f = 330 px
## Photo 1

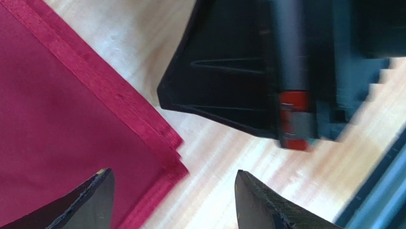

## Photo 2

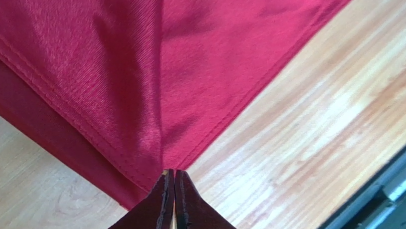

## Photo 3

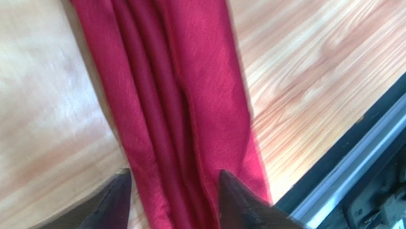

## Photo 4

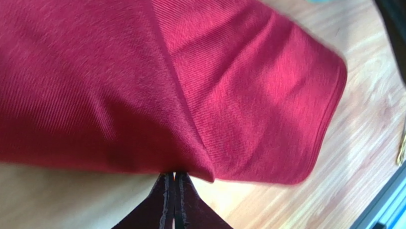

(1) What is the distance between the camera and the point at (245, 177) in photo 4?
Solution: around 7.7 inches
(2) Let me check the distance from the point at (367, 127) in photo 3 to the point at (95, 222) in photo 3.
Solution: around 11.5 inches
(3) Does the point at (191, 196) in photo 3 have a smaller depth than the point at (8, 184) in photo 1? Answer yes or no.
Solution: no
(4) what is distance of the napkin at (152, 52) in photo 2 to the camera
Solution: around 6.4 inches
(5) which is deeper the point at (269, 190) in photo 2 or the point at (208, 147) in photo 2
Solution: the point at (269, 190) in photo 2
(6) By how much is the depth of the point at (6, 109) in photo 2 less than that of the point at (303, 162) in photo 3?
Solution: 4.9 inches
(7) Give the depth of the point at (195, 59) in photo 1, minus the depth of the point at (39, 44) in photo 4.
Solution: 1.8 inches
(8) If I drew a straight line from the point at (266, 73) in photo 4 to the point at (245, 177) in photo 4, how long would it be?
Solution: around 2.5 inches
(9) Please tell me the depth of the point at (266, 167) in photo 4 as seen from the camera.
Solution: around 8.1 inches
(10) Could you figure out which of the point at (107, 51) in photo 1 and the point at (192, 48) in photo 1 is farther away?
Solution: the point at (107, 51) in photo 1
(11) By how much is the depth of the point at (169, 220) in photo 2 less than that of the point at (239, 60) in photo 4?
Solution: 3.3 inches
